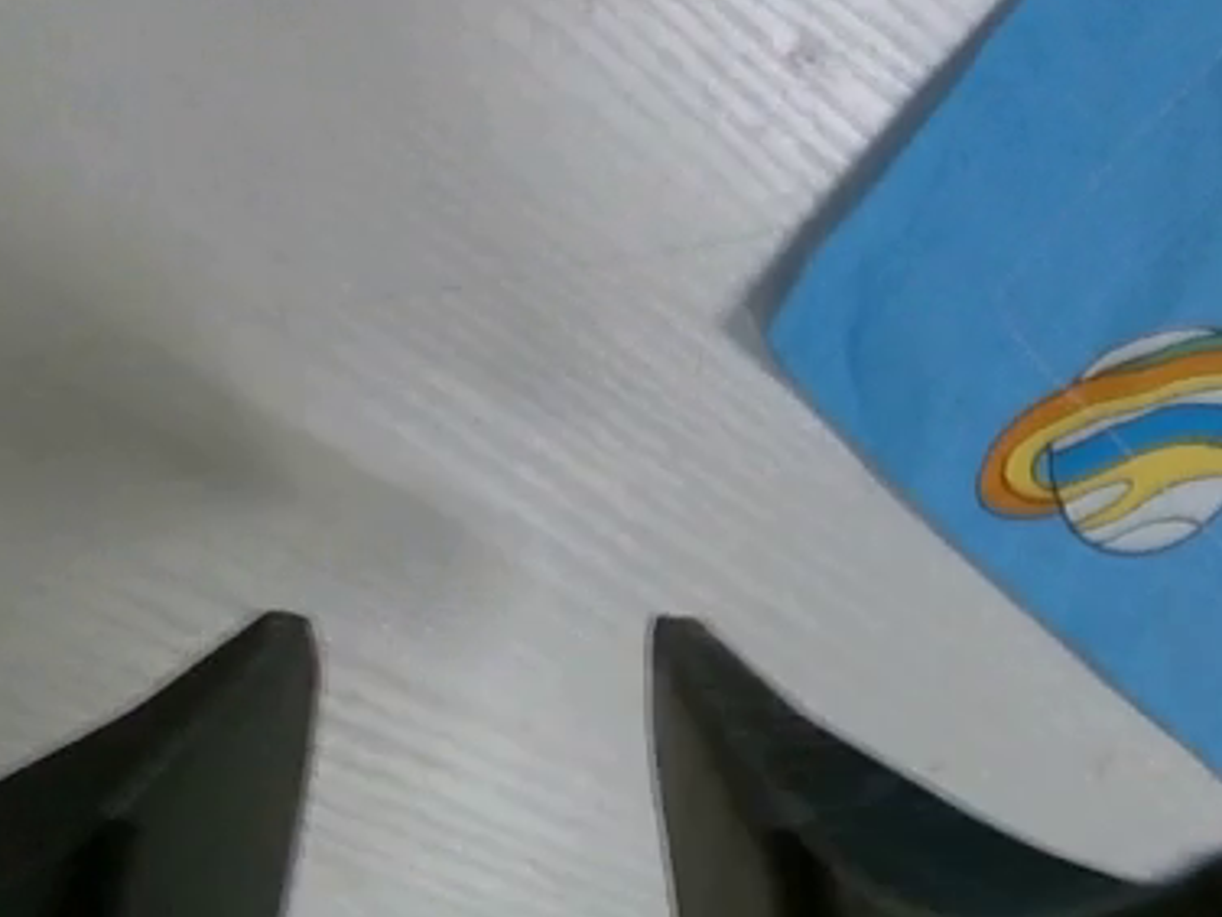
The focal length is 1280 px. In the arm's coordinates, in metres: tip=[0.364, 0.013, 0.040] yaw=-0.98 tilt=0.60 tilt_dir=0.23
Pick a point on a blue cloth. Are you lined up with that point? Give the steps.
Blue cloth: at (1181, 317)
Where the gripper would land if it went straight down: (434, 555)
Offset right in the image ≈ 0.112 m
Offset up in the image ≈ 0.027 m
Image right, in the arm's axes = (cos(yaw), sin(yaw)) = (cos(-0.98), sin(-0.98)) = (0.557, -0.830)
Image up, in the arm's axes = (-sin(yaw), cos(yaw)) = (0.830, 0.557)
Move = offset right × image right + offset up × image up = 0.112 × (0.557, -0.830) + 0.027 × (0.830, 0.557) = (0.085, -0.078) m
Goal = tip + move = (0.364, 0.013) + (0.085, -0.078) = (0.449, -0.065) m
Length of the move = √(0.085² + (-0.078)²) = 0.115 m
Lined up (within 0.02 m)? 0.115 ≥ 0.02, so no
